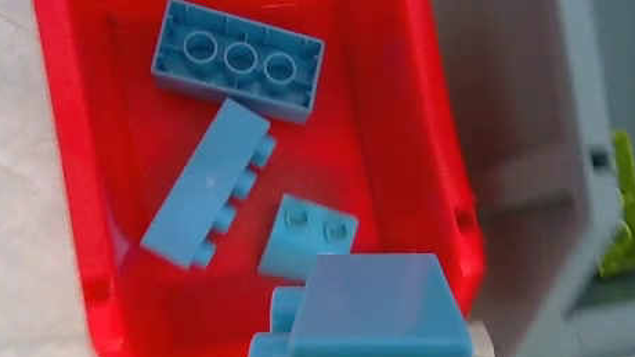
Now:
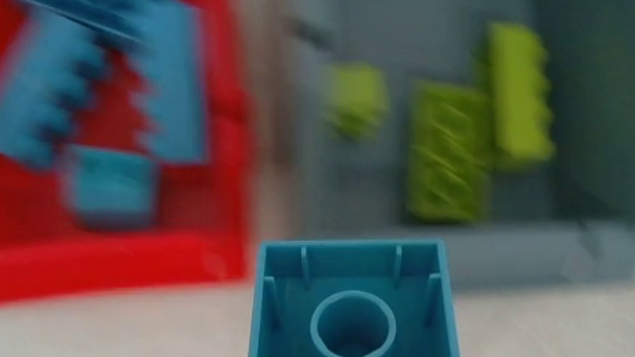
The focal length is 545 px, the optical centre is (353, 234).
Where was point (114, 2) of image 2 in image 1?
[275, 71]
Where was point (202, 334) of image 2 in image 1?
out of view
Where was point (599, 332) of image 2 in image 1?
out of view
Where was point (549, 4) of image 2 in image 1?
out of view
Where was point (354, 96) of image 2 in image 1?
hidden
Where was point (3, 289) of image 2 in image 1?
out of view
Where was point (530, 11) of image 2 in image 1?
out of view
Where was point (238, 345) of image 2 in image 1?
out of view
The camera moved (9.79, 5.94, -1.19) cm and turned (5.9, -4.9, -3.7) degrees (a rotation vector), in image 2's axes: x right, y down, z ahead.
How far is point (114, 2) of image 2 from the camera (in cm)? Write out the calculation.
In image 1: (275, 71)
Lens distortion: small
With the camera's turn undone = (275, 71) rotated by (-5.9, 4.9, 3.7) degrees = (332, 128)
Shift in x = 332 - 114 = 218 px
Pixels from centre = 332 - 353 = -21 px
Depth = (focal length * move right - pixels from centre * move ahead) / shift = (545 * 9.79 - (-21) * (-1.19)) / 218 = (5335.55 - 24.99) / 218 = 5310.56 / 218 = 24.4 cm
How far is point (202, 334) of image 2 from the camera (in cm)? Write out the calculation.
In image 1: out of view, so can't triangulate
Estimated depth: about 24.9 cm
